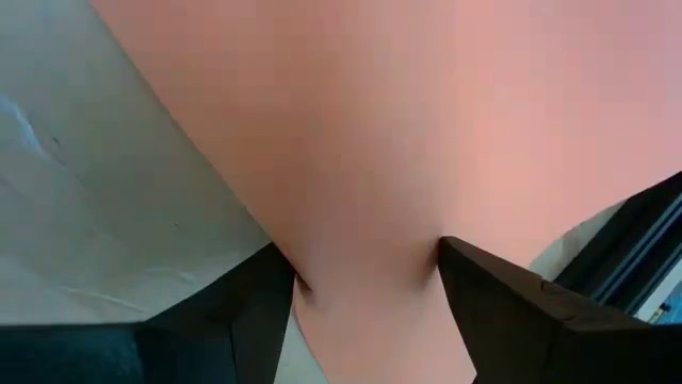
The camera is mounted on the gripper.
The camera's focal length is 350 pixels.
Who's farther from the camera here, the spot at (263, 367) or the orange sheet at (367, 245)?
orange sheet at (367, 245)
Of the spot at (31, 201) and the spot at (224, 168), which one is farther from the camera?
spot at (224, 168)
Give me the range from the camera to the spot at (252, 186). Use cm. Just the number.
9.9
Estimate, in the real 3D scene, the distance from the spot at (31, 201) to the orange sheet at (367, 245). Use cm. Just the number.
8.7
